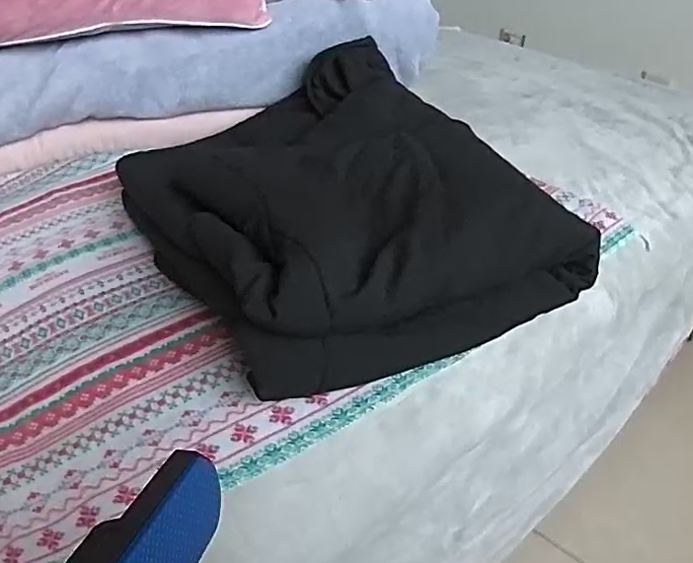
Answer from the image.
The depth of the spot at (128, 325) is 48.5 centimetres.
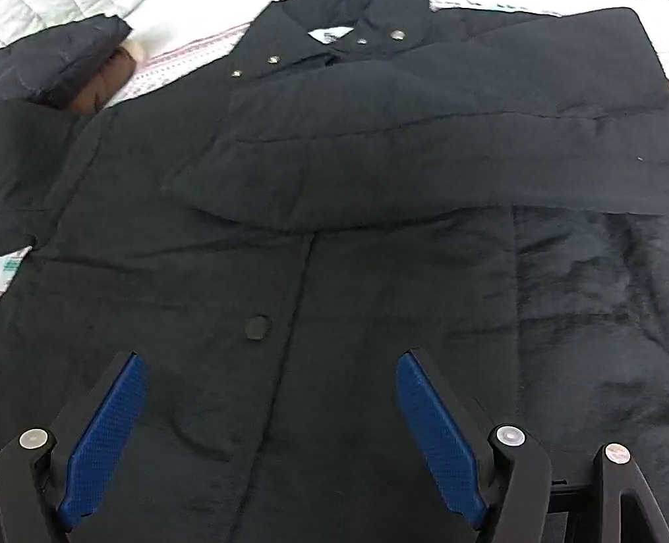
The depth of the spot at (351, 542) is 16.1 centimetres.
